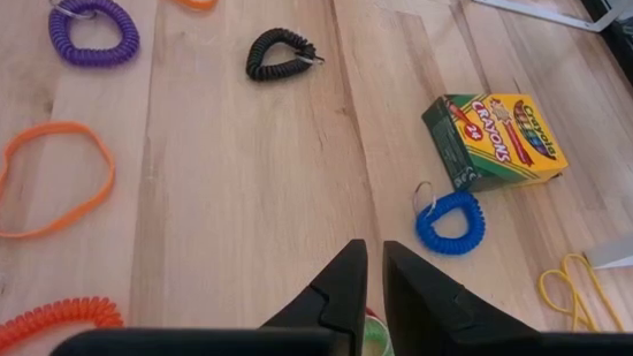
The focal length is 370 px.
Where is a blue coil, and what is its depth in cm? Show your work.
Position in the image: (460, 201)
Endpoints: (438, 200), (465, 252)
Apparent span = √((465 - 438)² + (252 - 200)²) = 59 px
True span ≈ 3.9 cm
Distance from the camera = focal length × true span / apparent span = 370 × 3.9 / 59 = 24.5 cm
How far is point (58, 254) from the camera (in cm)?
17.4
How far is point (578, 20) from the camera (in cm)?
48.3
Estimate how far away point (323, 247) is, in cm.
22.2
